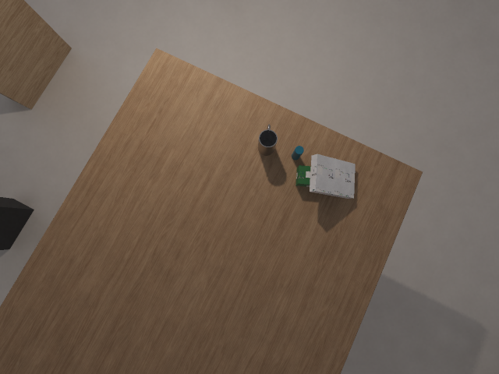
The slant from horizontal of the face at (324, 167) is 27 degrees.
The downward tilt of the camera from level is 81 degrees.
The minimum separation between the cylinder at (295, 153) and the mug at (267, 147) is 0.070 meters.
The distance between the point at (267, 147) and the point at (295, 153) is 0.109 meters.
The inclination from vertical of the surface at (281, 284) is 90 degrees.
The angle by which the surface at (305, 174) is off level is 0 degrees.
